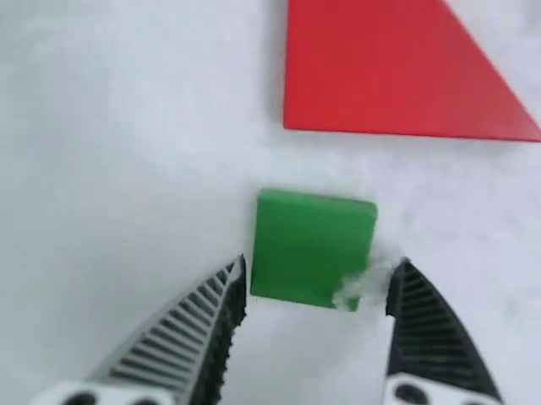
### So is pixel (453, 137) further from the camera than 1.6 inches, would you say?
yes

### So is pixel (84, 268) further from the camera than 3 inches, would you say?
yes

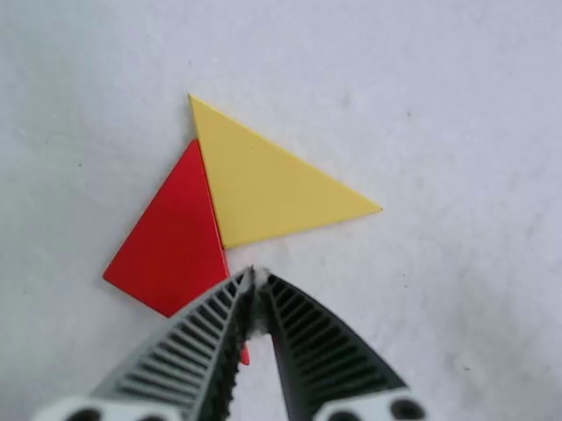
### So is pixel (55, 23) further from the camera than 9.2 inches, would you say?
no

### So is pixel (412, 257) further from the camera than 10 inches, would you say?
no

